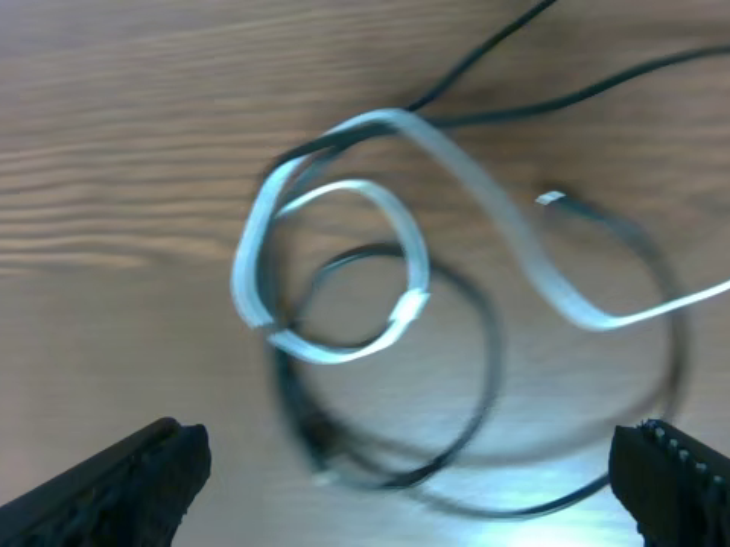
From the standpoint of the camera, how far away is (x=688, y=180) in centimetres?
23.3

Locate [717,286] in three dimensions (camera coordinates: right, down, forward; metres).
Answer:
(0.174, 0.006, 0.227)

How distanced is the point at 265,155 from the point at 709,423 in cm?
27.4

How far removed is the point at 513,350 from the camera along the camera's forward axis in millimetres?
250

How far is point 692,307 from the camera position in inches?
9.02

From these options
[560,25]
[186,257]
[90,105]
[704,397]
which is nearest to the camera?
[704,397]

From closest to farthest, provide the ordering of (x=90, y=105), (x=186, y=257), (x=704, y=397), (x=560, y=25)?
(x=704, y=397) < (x=560, y=25) < (x=186, y=257) < (x=90, y=105)

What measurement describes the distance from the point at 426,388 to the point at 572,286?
93 mm

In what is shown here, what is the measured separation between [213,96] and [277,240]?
9.7 centimetres

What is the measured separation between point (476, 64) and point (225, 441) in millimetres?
252

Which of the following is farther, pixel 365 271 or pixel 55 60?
pixel 55 60

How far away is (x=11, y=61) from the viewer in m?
0.341

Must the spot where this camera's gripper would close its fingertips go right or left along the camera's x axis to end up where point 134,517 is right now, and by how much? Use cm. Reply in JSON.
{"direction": "left", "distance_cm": 4.7}

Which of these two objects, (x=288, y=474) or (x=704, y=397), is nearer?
(x=704, y=397)

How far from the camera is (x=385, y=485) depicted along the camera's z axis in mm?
264

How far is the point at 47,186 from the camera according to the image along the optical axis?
32.9 centimetres

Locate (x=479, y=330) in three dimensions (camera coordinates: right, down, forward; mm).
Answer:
(61, 30, 255)

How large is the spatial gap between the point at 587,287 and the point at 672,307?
0.138ft

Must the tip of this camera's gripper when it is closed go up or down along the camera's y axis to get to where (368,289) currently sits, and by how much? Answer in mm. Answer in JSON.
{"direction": "up", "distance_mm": 25}

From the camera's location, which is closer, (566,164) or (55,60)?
(566,164)

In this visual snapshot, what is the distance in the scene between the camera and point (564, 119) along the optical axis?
25.0 centimetres

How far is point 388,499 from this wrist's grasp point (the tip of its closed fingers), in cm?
18.9

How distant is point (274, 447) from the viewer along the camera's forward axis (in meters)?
0.281

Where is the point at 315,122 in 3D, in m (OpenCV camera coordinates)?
(-0.027, -0.086, 0.285)

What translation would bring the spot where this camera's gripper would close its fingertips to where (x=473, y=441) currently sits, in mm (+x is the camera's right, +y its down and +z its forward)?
(49, 54, 158)

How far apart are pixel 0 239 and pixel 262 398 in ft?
0.667

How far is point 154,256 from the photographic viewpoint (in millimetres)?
307
